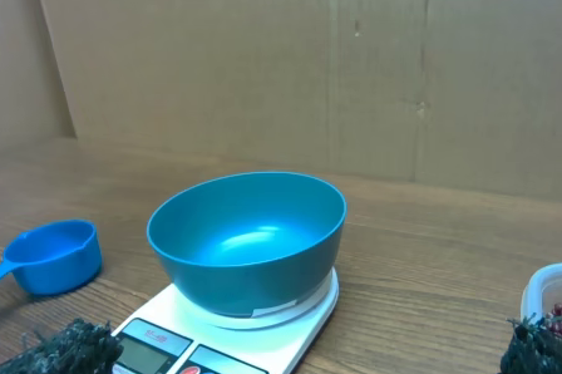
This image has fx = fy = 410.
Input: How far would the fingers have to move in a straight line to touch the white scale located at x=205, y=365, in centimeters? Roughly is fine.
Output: 24
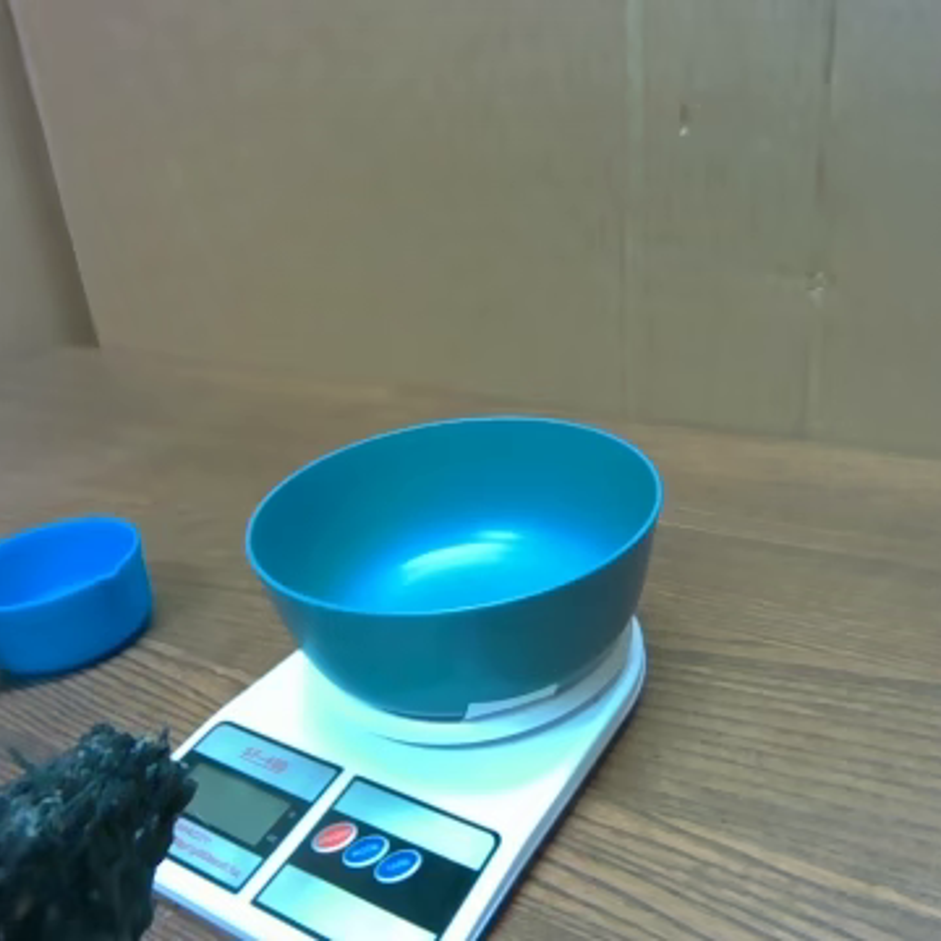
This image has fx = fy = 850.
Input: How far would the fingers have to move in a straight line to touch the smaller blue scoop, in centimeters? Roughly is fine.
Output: 40
